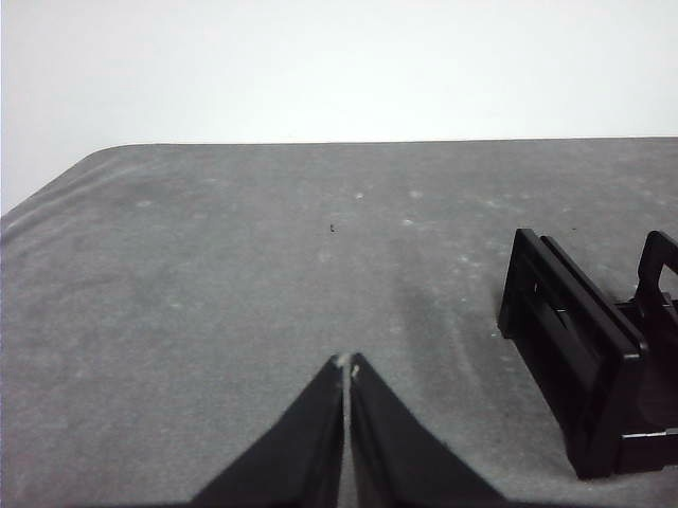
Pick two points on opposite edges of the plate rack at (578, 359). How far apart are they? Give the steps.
True size: about 10.0 cm
Edge pixels: (587, 276), (587, 479)
Size in the image = 479 - 276 = 203 px
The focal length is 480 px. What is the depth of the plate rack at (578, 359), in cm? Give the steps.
Depth = focal length * true size / size in the image = 480 * 10.0 / 203 = 23.6 cm
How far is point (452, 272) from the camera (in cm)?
40.3
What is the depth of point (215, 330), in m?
0.341
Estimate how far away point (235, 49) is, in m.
0.657
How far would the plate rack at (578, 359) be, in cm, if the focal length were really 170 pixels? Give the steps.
Depth = focal length * true size / size in the image = 170 * 10.0 / 203 = 8.4 cm
